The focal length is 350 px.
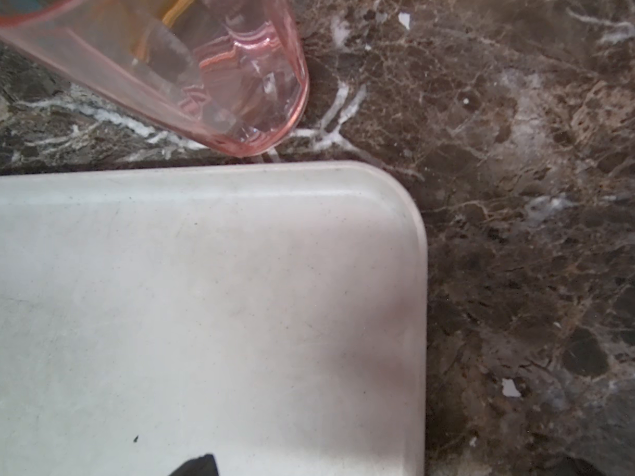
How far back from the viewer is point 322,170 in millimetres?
153

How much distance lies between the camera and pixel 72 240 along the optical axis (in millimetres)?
203

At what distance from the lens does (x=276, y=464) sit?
0.472 feet

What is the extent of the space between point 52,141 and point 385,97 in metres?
0.18

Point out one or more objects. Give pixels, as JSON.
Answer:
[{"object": "pink glass", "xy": [189, 47]}]

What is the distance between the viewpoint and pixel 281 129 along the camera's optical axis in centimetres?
17.1

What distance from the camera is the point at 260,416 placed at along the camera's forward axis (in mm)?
150

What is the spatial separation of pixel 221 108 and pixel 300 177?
0.125ft

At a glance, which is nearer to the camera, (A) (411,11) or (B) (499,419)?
(B) (499,419)

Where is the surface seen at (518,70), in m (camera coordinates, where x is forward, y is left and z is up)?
(0.144, -0.086, 0.067)

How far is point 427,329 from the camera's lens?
0.14 metres

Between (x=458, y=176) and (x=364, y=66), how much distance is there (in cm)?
6.6

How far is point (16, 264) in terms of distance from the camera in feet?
0.70

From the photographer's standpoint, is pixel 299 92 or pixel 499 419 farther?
pixel 299 92

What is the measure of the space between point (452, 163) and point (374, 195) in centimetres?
3.6

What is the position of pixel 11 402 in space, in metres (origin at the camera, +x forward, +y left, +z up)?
(0.197, 0.147, -0.077)

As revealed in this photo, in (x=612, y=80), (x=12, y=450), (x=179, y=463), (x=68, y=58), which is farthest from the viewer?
(x=12, y=450)

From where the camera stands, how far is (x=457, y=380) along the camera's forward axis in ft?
0.42
